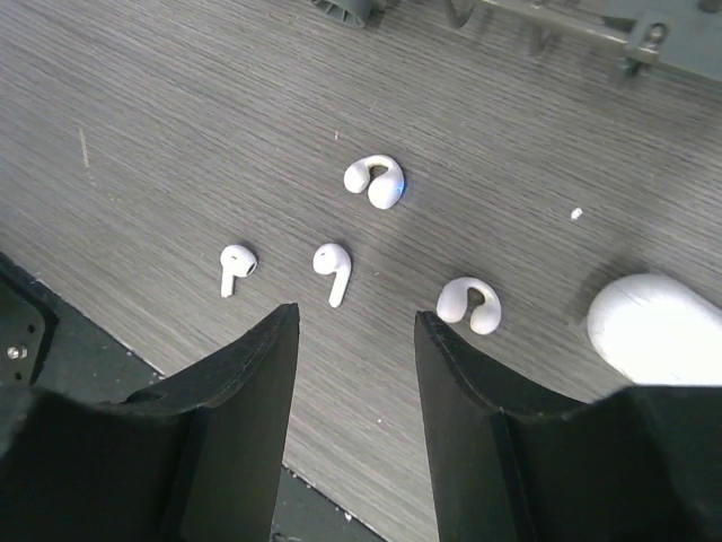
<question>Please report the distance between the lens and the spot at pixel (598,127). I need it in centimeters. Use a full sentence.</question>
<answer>The estimated depth of the spot at pixel (598,127) from the camera is 17.6 cm.</answer>
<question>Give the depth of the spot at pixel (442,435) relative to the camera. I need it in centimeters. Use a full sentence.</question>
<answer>Looking through the camera, the spot at pixel (442,435) is about 9.7 cm away.</answer>
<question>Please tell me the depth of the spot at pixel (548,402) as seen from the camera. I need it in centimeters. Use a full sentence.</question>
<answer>The range from the camera to the spot at pixel (548,402) is 7.2 cm.</answer>
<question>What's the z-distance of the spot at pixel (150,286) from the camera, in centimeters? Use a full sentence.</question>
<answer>Along the camera's viewing axis, the spot at pixel (150,286) is 26.4 cm out.</answer>
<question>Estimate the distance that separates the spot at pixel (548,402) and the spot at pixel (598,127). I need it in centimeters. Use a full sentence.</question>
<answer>The 3D distance between the spot at pixel (548,402) and the spot at pixel (598,127) comes to 14.5 cm.</answer>
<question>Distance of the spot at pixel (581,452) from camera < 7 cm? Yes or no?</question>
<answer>yes</answer>
